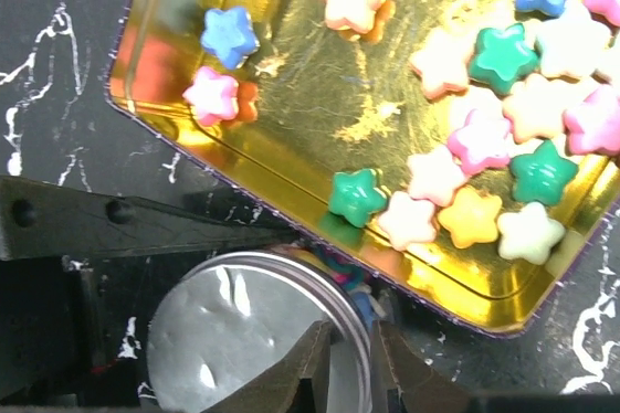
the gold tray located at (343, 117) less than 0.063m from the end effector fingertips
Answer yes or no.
no
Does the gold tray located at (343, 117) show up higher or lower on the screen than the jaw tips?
higher
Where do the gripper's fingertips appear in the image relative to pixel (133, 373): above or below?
above
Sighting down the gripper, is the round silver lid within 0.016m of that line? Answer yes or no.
no
